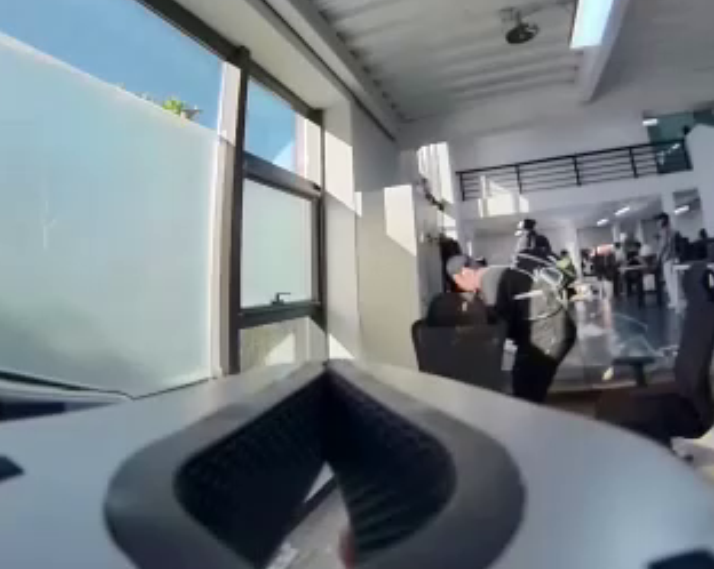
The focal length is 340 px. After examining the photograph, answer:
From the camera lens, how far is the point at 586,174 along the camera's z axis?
17.222ft

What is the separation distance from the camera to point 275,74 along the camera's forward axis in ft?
5.932

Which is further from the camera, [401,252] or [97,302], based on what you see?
[401,252]

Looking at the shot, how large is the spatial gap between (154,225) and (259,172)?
685mm

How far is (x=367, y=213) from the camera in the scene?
2264 millimetres

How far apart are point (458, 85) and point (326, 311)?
7.005ft

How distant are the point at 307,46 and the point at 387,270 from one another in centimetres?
147.9

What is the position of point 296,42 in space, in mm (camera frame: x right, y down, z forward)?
(-328, -1325, 1565)

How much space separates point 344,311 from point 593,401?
2023 mm

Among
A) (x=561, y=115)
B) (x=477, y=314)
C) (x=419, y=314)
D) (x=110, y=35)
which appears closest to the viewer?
(x=110, y=35)

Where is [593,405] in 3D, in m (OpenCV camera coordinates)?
(1.755, 0.987, 2.399)

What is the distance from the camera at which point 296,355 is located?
92.61 inches

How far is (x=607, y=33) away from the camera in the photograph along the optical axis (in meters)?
1.414

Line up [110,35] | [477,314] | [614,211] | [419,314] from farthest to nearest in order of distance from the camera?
[614,211], [419,314], [477,314], [110,35]

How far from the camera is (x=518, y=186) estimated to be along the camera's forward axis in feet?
19.115

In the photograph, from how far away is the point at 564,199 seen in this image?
5.459m

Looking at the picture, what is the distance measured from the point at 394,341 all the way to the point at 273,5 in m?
2.053

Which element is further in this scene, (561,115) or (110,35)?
(561,115)

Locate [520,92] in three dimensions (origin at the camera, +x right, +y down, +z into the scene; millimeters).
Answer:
(1527, -1646, 2635)

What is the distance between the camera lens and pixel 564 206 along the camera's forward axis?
5.492 metres

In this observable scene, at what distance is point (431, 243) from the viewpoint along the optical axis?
96.75 inches

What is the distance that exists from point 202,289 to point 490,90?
277.4 centimetres

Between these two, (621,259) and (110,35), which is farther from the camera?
(621,259)
